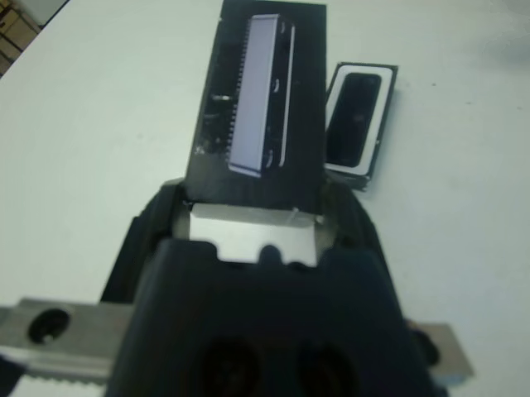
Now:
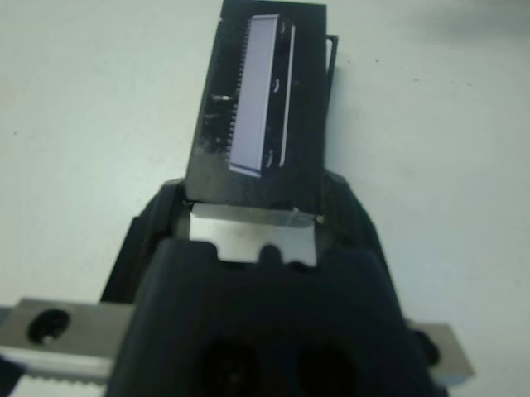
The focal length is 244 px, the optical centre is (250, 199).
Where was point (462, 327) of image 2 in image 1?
[484, 314]
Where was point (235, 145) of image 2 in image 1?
moved
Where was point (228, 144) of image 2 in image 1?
moved
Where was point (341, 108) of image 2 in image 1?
[396, 126]
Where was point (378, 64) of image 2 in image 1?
[434, 87]
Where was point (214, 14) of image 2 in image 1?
hidden
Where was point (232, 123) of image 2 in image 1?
moved
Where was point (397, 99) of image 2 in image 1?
[448, 120]
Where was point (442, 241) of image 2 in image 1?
[476, 244]
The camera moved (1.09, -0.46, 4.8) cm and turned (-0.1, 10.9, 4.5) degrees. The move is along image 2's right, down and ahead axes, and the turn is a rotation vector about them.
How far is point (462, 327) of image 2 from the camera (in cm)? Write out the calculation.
Same point in image 1: (484, 314)
Lens distortion: too large to triangulate
Depth: about 11.6 cm
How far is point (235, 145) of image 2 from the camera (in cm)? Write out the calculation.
Same point in image 1: it moved, so can't triangulate
Depth: about 10.0 cm
